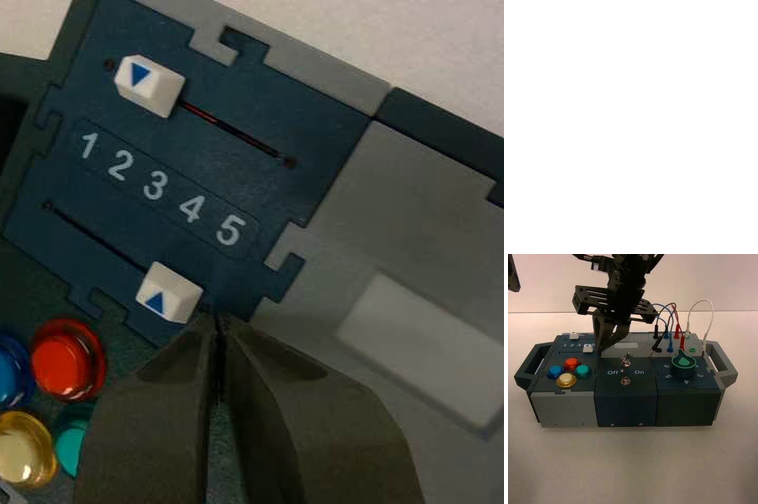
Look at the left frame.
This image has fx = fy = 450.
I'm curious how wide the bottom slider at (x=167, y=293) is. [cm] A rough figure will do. Probably around 2 centimetres.
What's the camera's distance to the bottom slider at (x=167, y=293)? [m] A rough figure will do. The depth is 0.14 metres.
